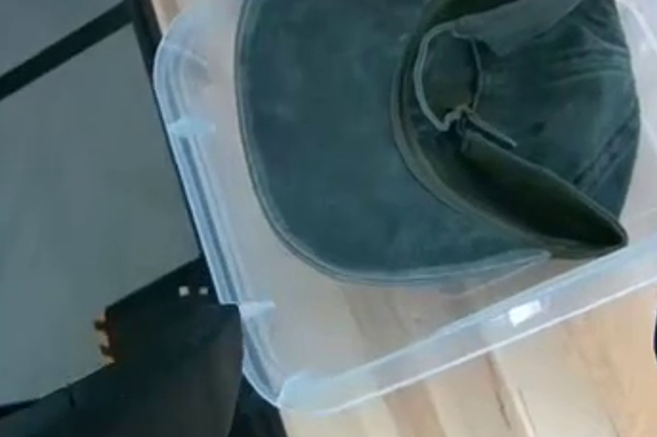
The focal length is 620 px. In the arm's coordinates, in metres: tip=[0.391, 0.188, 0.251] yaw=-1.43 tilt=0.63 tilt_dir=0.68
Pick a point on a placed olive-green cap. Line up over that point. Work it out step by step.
Placed olive-green cap: pixel (426, 117)
Where the gripper would land: (585, 340)
Error right in the image ≈ -0.050 m
Error up in the image ≈ 0.093 m
Image right, in the arm's axes = (cos(yaw), sin(yaw)) = (cos(-1.43), sin(-1.43)) = (0.140, -0.990)
Image up, in the arm's axes = (-sin(yaw), cos(yaw)) = (0.990, 0.140)
Move = error right × image right + error up × image up = -0.050 × (0.140, -0.990) + 0.093 × (0.990, 0.140) = (0.085, 0.063) m
New position = tip + move = (0.391, 0.188) + (0.085, 0.063) = (0.476, 0.251) m
Distance to move = √(0.085² + 0.063²) = 0.106 m
Already lined up (within 0.02 m)? 0.106 ≥ 0.02, so no
